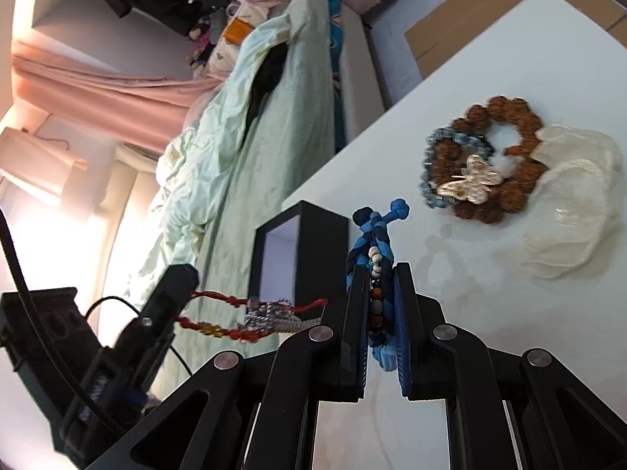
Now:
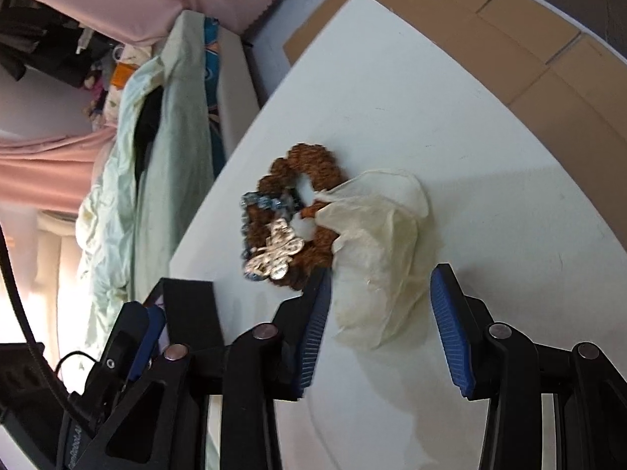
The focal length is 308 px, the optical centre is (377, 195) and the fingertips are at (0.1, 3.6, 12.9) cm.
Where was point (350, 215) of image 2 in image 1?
[574, 146]
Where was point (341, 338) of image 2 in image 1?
[529, 264]
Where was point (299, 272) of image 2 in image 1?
[495, 201]
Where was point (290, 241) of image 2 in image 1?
[487, 174]
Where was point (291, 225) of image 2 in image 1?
[489, 161]
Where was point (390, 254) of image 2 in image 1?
[606, 185]
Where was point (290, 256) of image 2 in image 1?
[488, 186]
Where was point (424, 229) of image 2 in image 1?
[617, 175]
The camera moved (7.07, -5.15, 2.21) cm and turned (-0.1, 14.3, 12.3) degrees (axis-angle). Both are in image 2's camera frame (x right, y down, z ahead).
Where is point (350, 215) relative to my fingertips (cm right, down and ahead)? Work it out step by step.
Same point in image 1: (574, 146)
Lens distortion: too large to triangulate
Estimated depth ≈ 14.2 cm
Right of the camera = (x - centre x) · depth / focal length = (350 - 377) · 14.2 / 308 = -1.2 cm
Down from the camera = (y - centre y) · depth / focal length = (215 - 195) · 14.2 / 308 = 0.9 cm
Offset = (right, down, depth) - fingertips = (-1.2, 0.9, 14.2) - (0.1, 3.6, 12.9) = (-1.3, -2.7, 1.3) cm
Between the fingers? no
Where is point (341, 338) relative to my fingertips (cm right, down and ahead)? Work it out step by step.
Same point in image 1: (529, 264)
Lens distortion: too large to triangulate
Estimated depth ≈ 14.8 cm
Right of the camera ≈ -1.9 cm
Down from the camera ≈ 7.5 cm
Offset = (right, down, depth) - fingertips = (-1.9, 7.5, 14.8) - (0.1, 3.6, 12.9) = (-2.0, 3.9, 1.9) cm
Between the fingers? no
